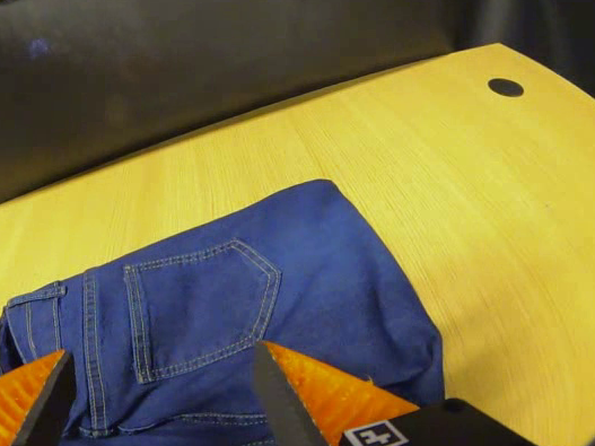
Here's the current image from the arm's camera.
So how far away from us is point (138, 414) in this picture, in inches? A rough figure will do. 8
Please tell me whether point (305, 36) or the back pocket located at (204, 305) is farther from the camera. point (305, 36)
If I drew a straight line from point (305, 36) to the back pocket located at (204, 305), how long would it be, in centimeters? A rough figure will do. 42
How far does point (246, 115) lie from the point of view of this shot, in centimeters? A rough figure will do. 53
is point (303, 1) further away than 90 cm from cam nope
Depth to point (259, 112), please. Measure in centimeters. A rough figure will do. 53
